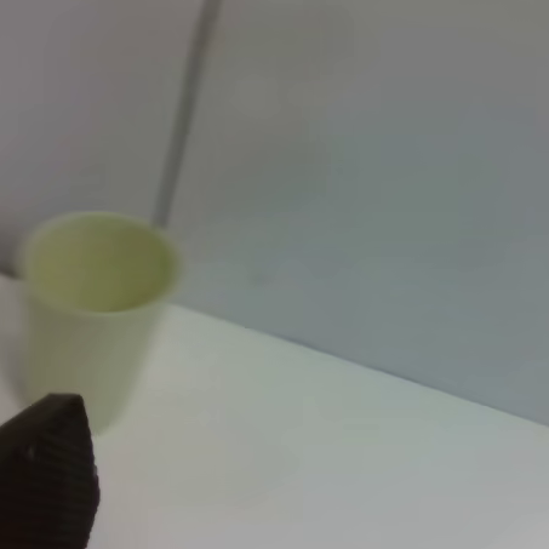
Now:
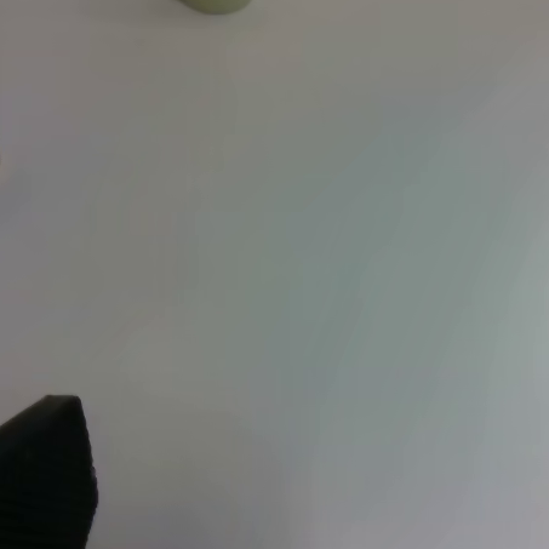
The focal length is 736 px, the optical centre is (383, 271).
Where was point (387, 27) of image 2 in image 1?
[309, 514]
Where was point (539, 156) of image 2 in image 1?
out of view
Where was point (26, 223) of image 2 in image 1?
out of view
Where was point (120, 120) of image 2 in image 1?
out of view
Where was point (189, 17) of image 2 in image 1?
hidden
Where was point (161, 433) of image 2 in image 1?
out of view
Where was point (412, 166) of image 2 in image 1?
out of view
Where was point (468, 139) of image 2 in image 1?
out of view
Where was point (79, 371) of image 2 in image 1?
out of view
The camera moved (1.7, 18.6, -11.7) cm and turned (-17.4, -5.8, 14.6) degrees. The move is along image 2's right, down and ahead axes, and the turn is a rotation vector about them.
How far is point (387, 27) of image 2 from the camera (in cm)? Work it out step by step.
Same point in image 1: (309, 514)
Lens distortion: small
Without the rotation = (309, 514) rotated by (17.4, 5.8, -14.6) degrees = (418, 285)
Disparity in y = 285 - 27 = 258 px
Pixels from centre = 285 - 271 = 14 px
Depth = (focal length * move down - pixels from centre * move ahead) / disparity = (736 * 18.6 - 14 * (-11.7)) / 258 = (13689.6 - (-163.8)) / 258 = 13853.4 / 258 = 53.7 cm
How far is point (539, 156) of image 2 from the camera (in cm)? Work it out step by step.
Same point in image 1: out of view, so can't triangulate
Depth by eye ≈ 47.5 cm
